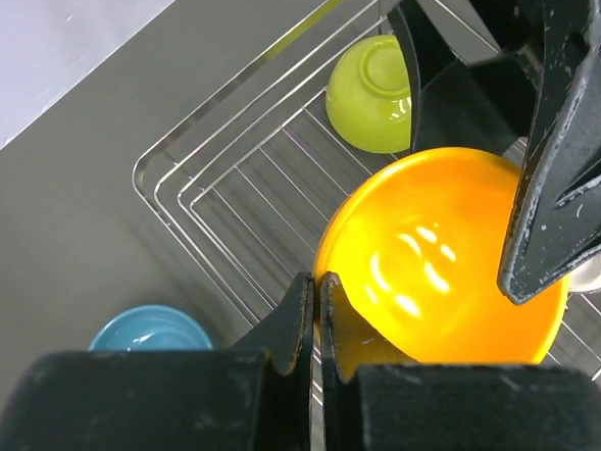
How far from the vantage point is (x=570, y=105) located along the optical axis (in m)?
0.11

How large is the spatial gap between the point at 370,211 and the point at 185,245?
275 millimetres

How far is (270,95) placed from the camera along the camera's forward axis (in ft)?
1.40

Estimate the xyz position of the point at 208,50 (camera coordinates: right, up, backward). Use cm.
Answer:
(-10.0, 19.2, -44.1)

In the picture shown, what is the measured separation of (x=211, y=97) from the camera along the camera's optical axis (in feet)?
1.41

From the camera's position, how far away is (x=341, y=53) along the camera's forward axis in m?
0.43

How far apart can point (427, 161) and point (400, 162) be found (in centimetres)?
1.1

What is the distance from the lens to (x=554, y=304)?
162mm

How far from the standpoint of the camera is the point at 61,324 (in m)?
0.39

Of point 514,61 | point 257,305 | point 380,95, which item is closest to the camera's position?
point 514,61

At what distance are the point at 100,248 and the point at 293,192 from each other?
202 millimetres

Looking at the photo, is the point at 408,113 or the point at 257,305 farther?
the point at 257,305

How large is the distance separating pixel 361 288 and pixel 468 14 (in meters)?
0.40

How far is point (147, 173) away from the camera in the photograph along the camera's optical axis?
0.42 metres

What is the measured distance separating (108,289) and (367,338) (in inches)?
14.73

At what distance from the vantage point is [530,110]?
0.630 ft

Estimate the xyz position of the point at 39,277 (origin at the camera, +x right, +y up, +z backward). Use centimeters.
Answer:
(-26.1, -5.2, -40.4)

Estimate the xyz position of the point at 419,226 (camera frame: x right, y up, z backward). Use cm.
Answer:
(5.4, 0.0, -17.9)

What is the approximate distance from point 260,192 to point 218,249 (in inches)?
2.77

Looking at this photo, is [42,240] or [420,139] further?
[42,240]

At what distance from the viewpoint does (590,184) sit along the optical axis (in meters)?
0.12

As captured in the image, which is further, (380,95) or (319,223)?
(319,223)

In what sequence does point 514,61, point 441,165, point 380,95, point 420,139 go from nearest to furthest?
point 441,165 < point 514,61 < point 420,139 < point 380,95
